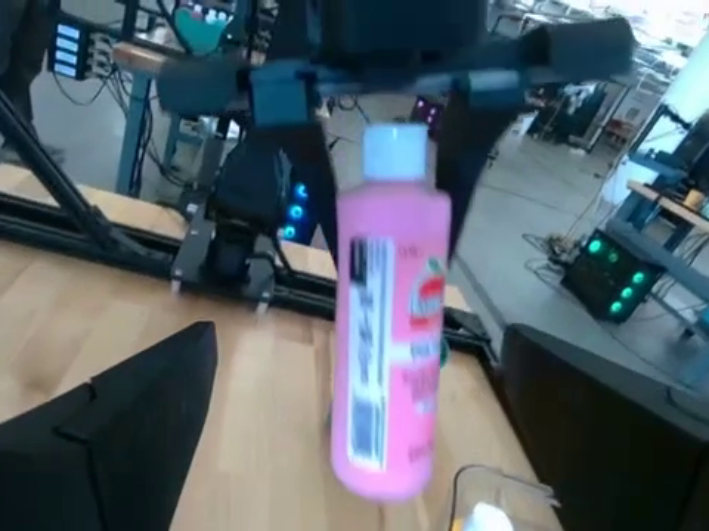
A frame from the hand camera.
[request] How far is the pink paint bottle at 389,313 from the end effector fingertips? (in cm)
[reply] Looks like 7.3 cm.
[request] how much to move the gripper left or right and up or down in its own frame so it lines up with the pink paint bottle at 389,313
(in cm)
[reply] It's 1.5 cm to the right and 2.6 cm down.
